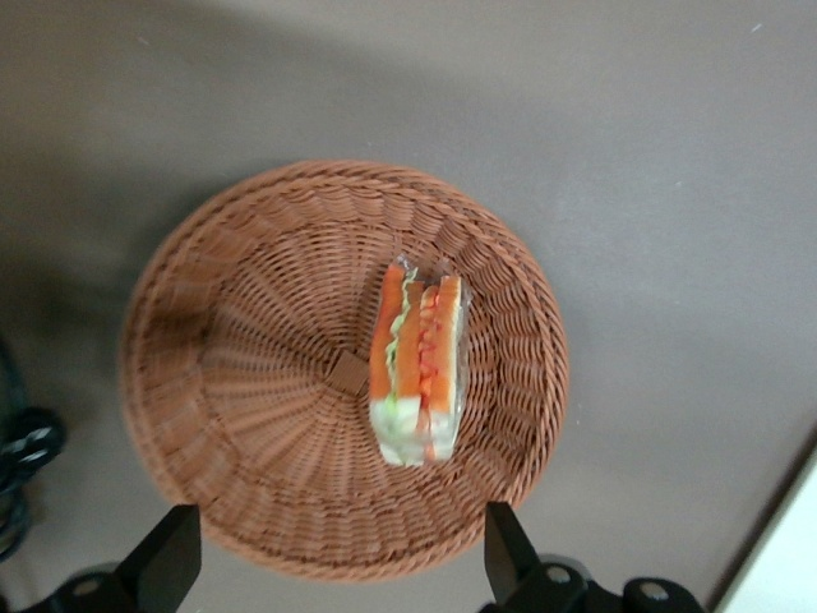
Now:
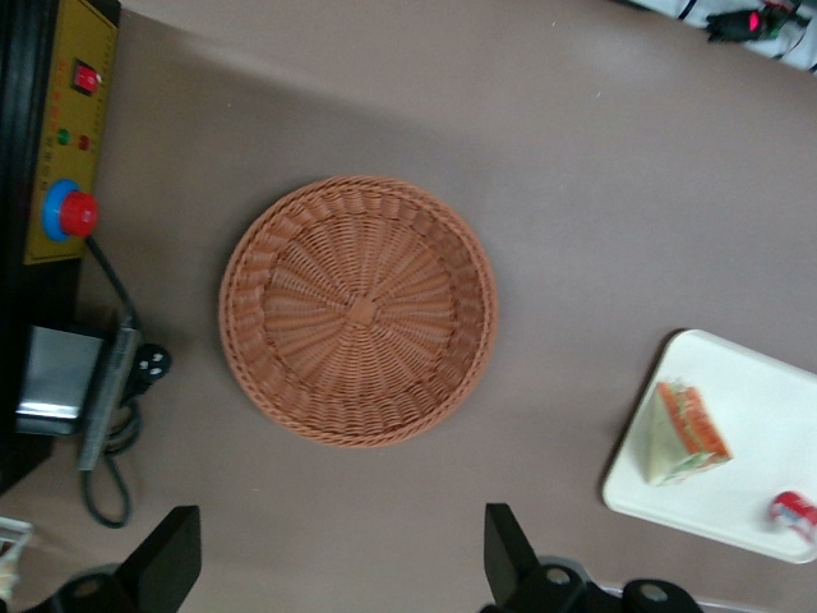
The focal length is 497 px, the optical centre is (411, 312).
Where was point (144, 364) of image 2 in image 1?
[20, 444]
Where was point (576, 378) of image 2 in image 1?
[678, 475]
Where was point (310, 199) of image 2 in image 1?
[263, 199]
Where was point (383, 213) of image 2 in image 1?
[388, 222]
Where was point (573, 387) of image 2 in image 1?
[673, 488]
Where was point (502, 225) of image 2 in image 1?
[579, 243]
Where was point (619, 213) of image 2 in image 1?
[772, 228]
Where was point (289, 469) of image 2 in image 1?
[246, 585]
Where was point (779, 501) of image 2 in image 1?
out of view
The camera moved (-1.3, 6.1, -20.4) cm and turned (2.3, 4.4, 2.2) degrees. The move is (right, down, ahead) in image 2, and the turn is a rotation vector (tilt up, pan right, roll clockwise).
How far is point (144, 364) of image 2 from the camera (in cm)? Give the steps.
Same point in image 1: (20, 444)
Lens distortion: small
With the camera's turn undone = (20, 444) rotated by (-2.3, -4.4, -2.2) degrees = (-45, 492)
Parallax in x = -45 - 144 = -189 px
Pixels from centre = -45 - 411 = -456 px
Depth = (focal length × move right - pixels from centre × move ahead) / parallax = (497 × (-1.3) - (-456) × (-20.4)) / (-189) = (-646.1 - 9302.4) / (-189) = -9948.5 / (-189) = 52.6 cm
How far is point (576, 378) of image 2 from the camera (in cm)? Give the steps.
Same point in image 1: (678, 475)
Lens distortion: small
With the camera's turn undone = (678, 475) rotated by (-2.3, -4.4, -2.2) degrees = (640, 481)
Parallax in y = 481 - 378 = 103 px
Pixels from centre = 481 - 312 = 169 px
Depth = (focal length × move down - pixels from centre × move ahead) / parallax = (497 × 6.1 - 169 × (-20.4)) / 103 = (3031.7 - (-3447.6)) / 103 = 6479.3 / 103 = 62.9 cm
